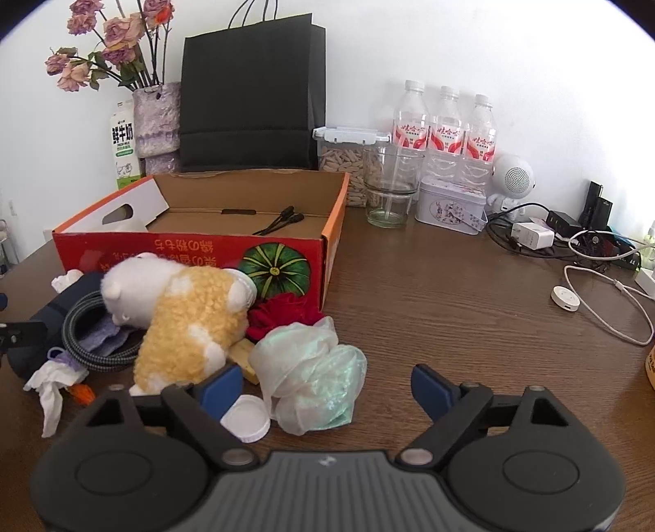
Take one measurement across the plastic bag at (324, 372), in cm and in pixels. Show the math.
Physical size ≈ 5.9 cm
Opposite edges: (261, 388), (366, 362)
Size in the image = √((366 − 261)² + (388 − 362)²) = 108 px
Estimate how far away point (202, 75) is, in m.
0.393
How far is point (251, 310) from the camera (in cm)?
22.0
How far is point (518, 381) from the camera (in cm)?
20.0
